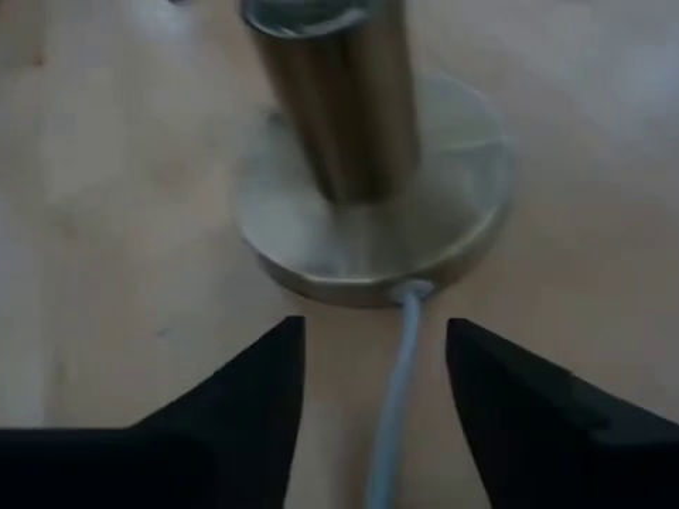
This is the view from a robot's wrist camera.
### How far is it from point (99, 342) over to point (48, 420)? (in centimetres)
3.1 cm

### So how far is point (577, 280) from point (617, 340)? (in centimetres)
2.1 cm

### Distance between point (191, 140) and point (297, 402) please
(in centimetres)
16.3 cm

### i need the depth for point (99, 342)
(in centimetres)
17.1 cm

### How far back from the lens is point (191, 140)? (in centimetres)
22.0 cm

### At what distance from the camera does point (553, 373) appear? (in centimetres)
7.6 cm

### Between point (297, 402) and point (617, 340), which is at greater depth?
Point (617, 340)

### Report the depth value at point (577, 280). (in centimetres)
14.5 cm

